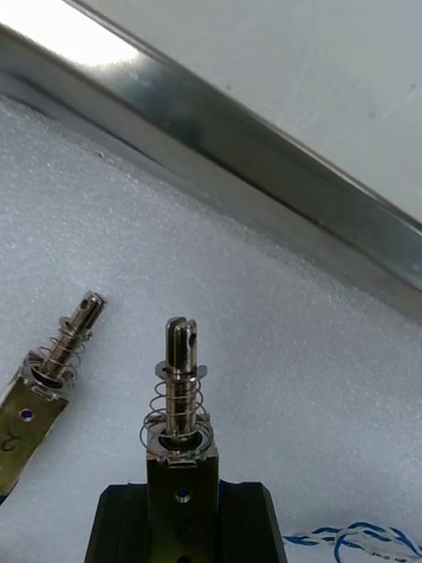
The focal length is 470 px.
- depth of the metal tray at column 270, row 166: 3.6 inches.
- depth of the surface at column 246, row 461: 5.5 inches.
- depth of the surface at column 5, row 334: 4.6 inches.
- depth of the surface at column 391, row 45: 4.8 inches.
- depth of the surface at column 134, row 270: 4.7 inches.
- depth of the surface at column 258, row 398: 5.3 inches.
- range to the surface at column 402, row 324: 5.4 inches.
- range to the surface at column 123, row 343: 4.9 inches.
